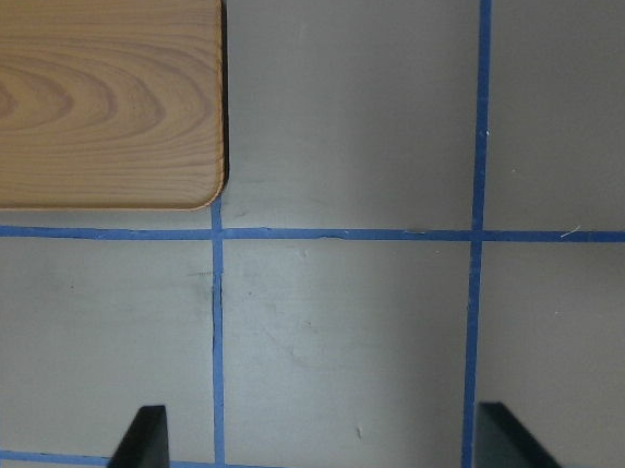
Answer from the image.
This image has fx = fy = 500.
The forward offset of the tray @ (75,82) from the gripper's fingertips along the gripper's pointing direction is 33.8 centimeters.
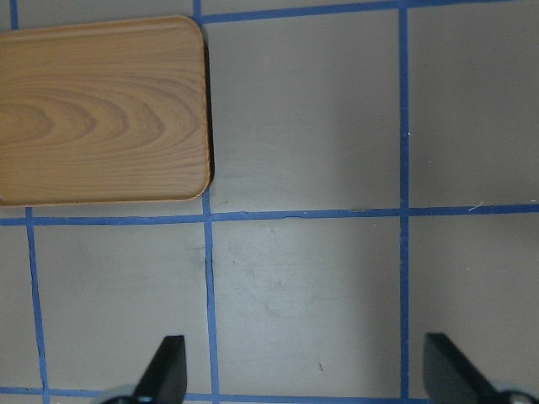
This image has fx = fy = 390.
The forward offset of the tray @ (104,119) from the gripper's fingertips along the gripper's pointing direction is 34.7 centimeters.
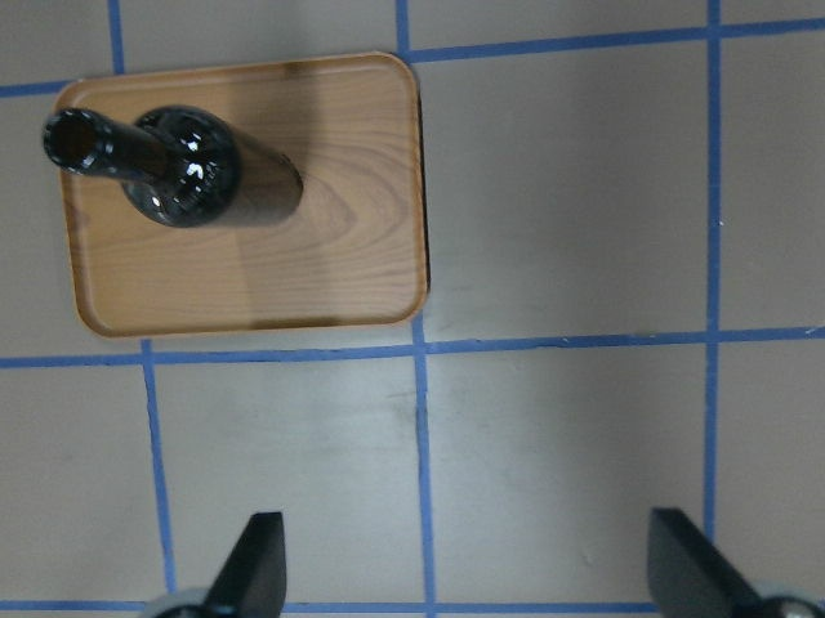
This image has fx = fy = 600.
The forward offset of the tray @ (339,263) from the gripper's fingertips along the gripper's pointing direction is 35.2 centimeters.
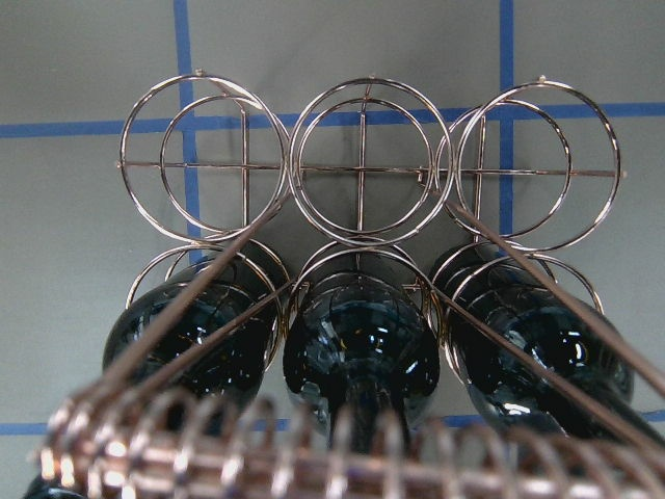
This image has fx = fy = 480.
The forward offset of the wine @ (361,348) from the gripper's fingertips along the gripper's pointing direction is 3.0 centimeters.
